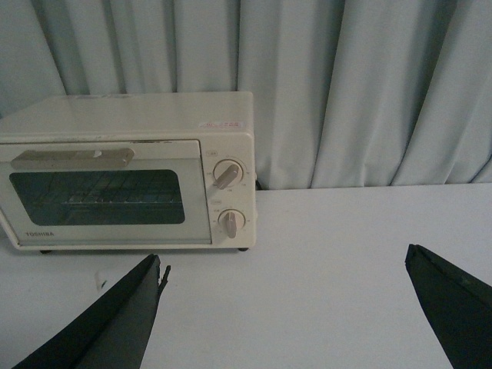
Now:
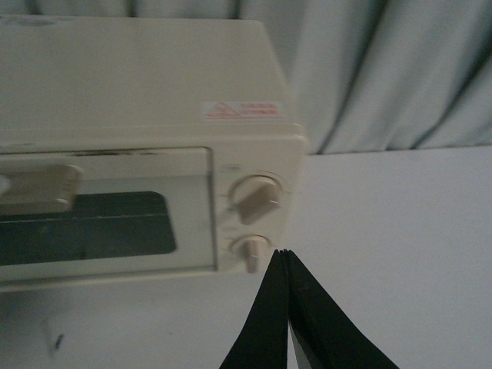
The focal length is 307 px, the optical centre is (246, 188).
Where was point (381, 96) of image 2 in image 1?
[343, 138]
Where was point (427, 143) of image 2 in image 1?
[398, 180]
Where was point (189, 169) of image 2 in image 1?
[189, 153]
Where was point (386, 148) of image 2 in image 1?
[365, 184]
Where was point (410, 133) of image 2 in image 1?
[380, 171]
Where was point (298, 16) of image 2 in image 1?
[274, 87]
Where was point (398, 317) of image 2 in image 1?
[350, 291]
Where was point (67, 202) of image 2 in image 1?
[124, 164]
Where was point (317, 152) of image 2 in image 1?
[307, 187]
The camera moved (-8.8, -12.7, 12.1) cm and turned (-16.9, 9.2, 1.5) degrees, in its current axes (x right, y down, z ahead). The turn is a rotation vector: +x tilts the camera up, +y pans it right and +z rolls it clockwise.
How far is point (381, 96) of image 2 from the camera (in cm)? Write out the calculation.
Same point in image 1: (343, 138)
Lens distortion: small
Corrected for the turn = (343, 138) rotated by (16.9, -9.2, -1.5) degrees = (295, 39)
Shift in x = 295 - 381 = -86 px
Pixels from centre = 295 - 246 = 49 px
Depth = (focal length × move right - pixels from centre × move ahead) / shift = (307 × (-8.8) - 49 × 12.1) / (-86) = (-2701.6 - 592.9) / (-86) = -3294.5 / (-86) = 38.3 cm
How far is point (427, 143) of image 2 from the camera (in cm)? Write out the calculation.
Same point in image 1: (398, 180)
Lens distortion: small
Corrected for the turn = (398, 180) rotated by (16.9, -9.2, -1.5) degrees = (345, 86)
Shift in x = 345 - 427 = -82 px
Pixels from centre = 345 - 246 = 99 px
Depth = (focal length × move right - pixels from centre × move ahead) / shift = (307 × (-8.8) - 99 × 12.1) / (-82) = (-2701.6 - 1197.9) / (-82) = -3899.5 / (-82) = 47.6 cm
